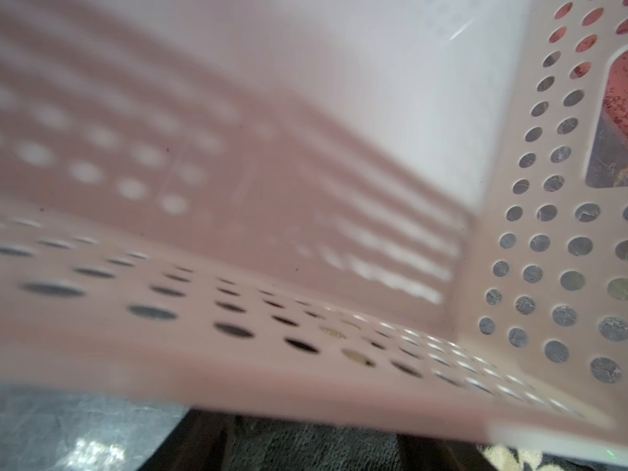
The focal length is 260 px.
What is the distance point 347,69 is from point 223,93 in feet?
0.20

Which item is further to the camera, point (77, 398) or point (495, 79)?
point (495, 79)

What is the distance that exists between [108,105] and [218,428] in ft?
0.36

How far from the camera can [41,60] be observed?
0.297 ft

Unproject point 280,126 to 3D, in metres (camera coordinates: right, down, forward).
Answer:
(-0.015, -0.046, 0.119)

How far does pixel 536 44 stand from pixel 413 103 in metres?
0.09

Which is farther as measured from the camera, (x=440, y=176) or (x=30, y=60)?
(x=440, y=176)

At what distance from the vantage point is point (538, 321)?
0.393 ft

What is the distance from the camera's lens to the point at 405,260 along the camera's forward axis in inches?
5.68

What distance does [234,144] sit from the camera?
11.3 centimetres

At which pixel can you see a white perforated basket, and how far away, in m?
[552,244], 0.125 m

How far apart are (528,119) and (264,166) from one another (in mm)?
154

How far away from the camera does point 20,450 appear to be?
0.10 metres

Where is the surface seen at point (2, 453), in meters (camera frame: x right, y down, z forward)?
(-0.110, 0.072, 0.094)

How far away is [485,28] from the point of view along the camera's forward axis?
0.16 meters

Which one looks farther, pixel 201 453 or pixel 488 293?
pixel 488 293

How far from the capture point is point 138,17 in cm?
10.0

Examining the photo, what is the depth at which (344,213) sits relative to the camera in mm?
131
